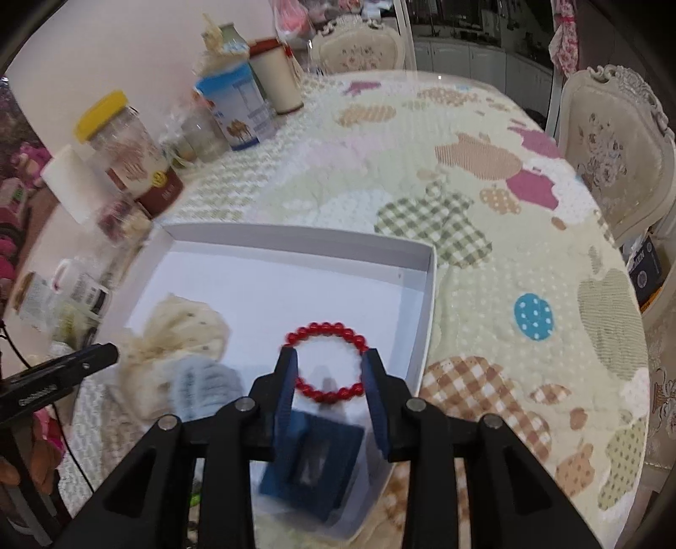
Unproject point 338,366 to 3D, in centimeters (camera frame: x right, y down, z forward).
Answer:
(0.9, 5.6, 18.1)

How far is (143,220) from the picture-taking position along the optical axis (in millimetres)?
337

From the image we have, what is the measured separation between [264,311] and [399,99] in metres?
0.50

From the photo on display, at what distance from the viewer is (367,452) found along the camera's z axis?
0.473ft

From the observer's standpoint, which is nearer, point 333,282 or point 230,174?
point 333,282

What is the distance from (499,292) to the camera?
0.18 m

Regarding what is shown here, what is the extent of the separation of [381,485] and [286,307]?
0.16m

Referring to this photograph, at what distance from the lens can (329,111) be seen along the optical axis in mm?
438

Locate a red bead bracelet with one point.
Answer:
(325, 327)

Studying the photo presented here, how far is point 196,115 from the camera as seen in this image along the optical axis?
15.53 inches

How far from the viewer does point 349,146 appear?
33.7cm

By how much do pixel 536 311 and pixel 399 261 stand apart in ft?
0.42

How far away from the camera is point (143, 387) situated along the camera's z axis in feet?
0.57

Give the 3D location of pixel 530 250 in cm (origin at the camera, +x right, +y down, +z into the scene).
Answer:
(19.4, -3.7, 18.8)

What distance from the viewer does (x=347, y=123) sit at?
38.7 cm

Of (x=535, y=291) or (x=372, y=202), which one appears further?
(x=372, y=202)

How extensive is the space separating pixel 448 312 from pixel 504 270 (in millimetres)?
70
